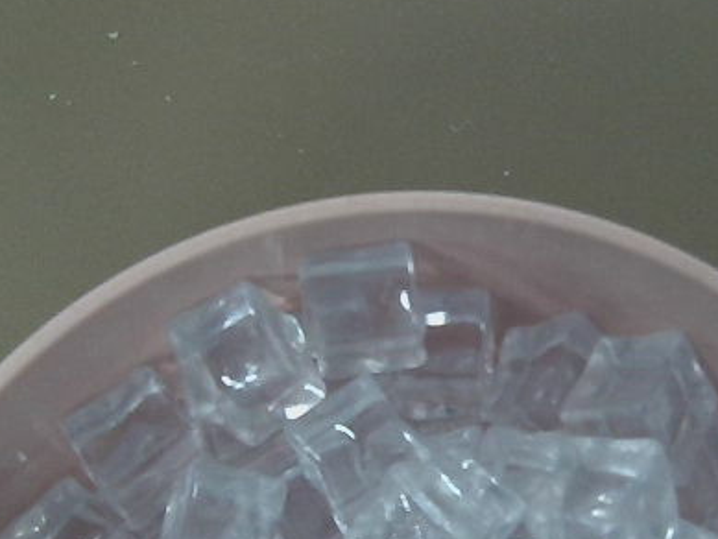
The spot at x=392, y=61 is at a depth of 25.4 cm.
The distance from the camera to the spot at x=170, y=340 is 17.0 cm.
In this photo, of the spot at x=346, y=23 and the spot at x=261, y=418, the more distant one is the spot at x=346, y=23.
The spot at x=342, y=227 and the spot at x=416, y=395 differ in depth, and the closer of them is the spot at x=342, y=227.
The actual distance between the spot at x=342, y=227 and the spot at x=56, y=538 is close to 8.4 cm.
From the viewpoint of this photo, the spot at x=56, y=538 is 16.9 cm away.
